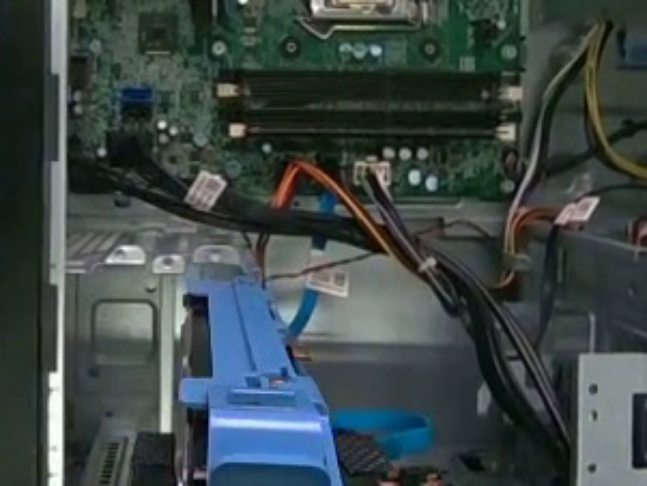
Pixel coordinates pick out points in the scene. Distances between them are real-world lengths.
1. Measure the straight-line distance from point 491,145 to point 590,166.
A string stretched from point 491,145 to point 590,166 would measure 2.3 inches.
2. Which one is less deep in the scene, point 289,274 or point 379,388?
Between point 289,274 and point 379,388, the one closer to the camera is point 289,274.
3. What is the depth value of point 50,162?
Looking through the camera, point 50,162 is about 11.6 inches away.
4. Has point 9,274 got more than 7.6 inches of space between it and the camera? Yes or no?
yes
